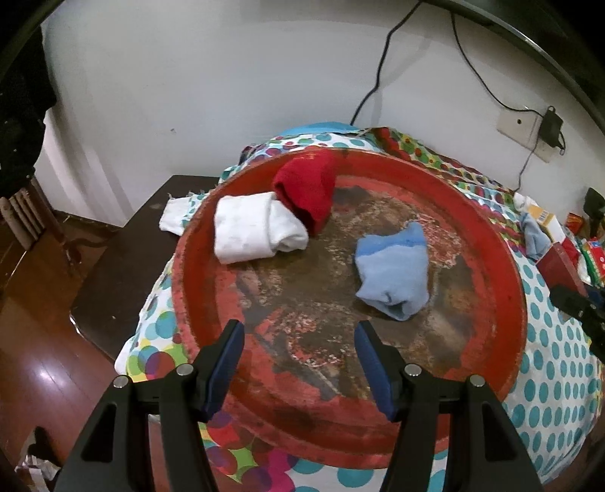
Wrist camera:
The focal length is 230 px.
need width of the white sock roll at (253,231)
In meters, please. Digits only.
0.070
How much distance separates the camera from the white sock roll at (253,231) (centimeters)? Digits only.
17.6
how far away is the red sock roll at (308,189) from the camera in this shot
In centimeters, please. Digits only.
20.3
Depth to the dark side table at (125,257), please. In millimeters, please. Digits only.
394
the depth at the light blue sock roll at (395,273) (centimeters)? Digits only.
15.5
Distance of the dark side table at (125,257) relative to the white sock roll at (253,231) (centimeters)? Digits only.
39.7
